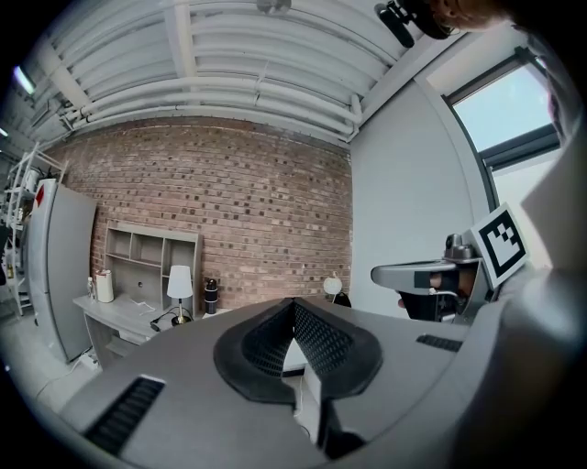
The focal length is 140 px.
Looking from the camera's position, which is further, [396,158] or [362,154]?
[362,154]

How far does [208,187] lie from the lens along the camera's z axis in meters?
1.017

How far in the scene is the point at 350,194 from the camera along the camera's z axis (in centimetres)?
143.9

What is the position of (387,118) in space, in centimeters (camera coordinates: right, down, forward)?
(99.0, -120.8, 102.7)

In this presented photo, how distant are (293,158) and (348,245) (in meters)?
1.041

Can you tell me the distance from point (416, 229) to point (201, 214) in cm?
165.3

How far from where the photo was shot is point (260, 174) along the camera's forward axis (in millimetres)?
1159

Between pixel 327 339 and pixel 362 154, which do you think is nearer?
pixel 327 339

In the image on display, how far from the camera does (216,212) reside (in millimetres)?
1024

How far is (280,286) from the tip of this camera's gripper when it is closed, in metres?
1.090

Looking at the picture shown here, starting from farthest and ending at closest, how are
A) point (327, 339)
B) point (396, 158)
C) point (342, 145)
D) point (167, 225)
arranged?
1. point (342, 145)
2. point (396, 158)
3. point (167, 225)
4. point (327, 339)

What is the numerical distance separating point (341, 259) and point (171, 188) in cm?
168.5

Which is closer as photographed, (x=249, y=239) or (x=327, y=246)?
(x=249, y=239)

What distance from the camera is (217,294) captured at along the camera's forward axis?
3.168ft

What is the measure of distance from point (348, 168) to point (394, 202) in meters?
0.730

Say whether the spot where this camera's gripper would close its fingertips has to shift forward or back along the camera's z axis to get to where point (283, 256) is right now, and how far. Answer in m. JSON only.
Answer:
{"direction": "forward", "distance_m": 1.045}

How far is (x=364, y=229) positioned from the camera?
1.272 meters

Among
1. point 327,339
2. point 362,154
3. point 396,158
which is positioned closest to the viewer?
point 327,339

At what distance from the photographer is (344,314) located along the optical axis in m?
0.074

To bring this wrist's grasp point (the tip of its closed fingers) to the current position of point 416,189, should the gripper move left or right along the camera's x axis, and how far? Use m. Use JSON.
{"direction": "right", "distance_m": 0.944}

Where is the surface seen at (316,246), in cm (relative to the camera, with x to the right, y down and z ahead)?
(22.0, 12.2, 125.4)

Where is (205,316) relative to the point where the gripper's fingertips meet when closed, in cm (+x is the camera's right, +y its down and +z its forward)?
(-61.6, 52.9, 68.2)

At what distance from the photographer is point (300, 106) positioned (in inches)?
41.18

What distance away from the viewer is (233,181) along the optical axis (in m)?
1.083

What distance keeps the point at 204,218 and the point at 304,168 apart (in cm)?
102.3

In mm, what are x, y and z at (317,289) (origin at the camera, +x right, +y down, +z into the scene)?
(231, 522, 1218)

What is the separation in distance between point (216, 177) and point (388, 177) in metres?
1.515
